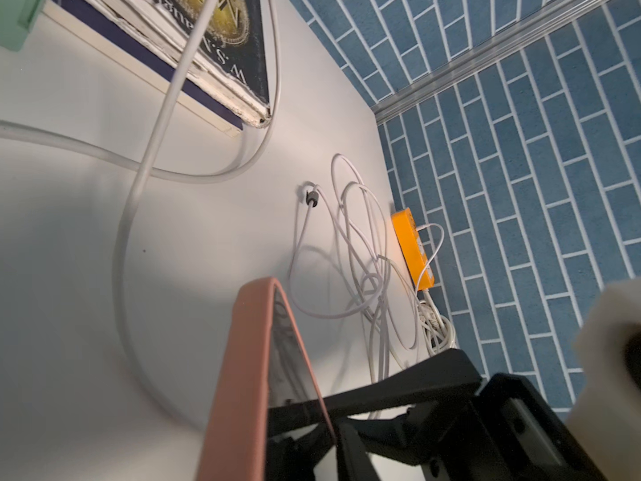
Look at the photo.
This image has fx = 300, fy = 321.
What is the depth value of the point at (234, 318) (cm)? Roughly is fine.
8 cm
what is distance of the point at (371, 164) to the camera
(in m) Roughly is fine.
0.59 m
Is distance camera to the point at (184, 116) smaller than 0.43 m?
yes
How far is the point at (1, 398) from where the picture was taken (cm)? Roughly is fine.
10 cm
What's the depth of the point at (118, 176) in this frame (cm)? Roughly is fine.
16 cm
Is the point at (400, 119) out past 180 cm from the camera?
no
